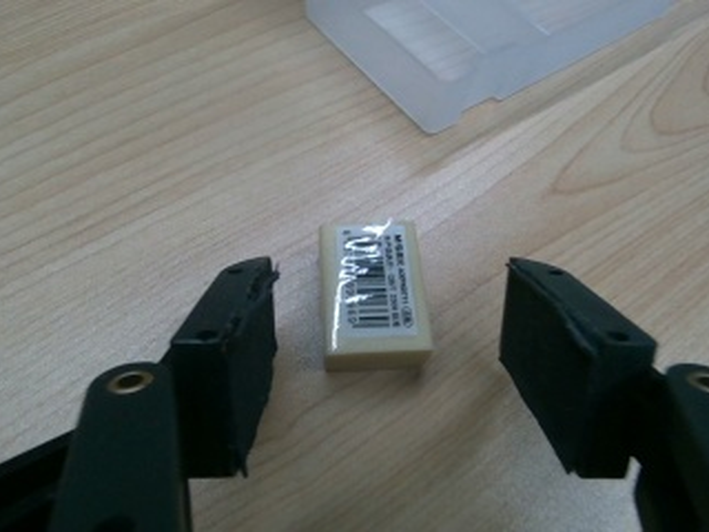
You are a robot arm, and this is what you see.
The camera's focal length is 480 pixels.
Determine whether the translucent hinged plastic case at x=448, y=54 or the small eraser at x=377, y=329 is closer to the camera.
the small eraser
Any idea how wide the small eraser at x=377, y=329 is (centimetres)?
2.2 centimetres
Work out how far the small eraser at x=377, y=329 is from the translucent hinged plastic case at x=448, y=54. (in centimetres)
10.8 centimetres
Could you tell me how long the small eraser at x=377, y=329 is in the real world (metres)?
0.033 metres
